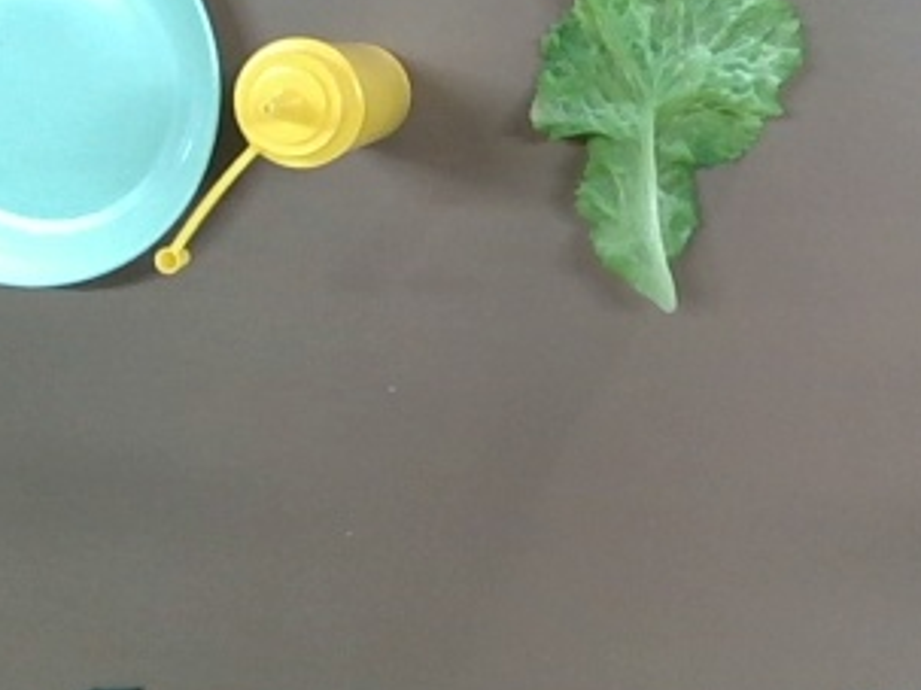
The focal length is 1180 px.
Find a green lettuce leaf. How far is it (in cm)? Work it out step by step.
Location: (673, 56)
Edge pixels: (543, 43), (743, 153)
Size in pixels = sqrt((743 - 543)**2 + (153 - 43)**2) = 228 px
Physical size ~ 10.8 cm
Depth = focal length * physical size / size in pixels = 1180 * 10.8 / 228 = 55.9 cm
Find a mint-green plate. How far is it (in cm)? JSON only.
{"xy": [10, 47], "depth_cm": 56.8}
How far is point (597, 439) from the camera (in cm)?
60.2
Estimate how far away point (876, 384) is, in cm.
59.0
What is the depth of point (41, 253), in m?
0.58
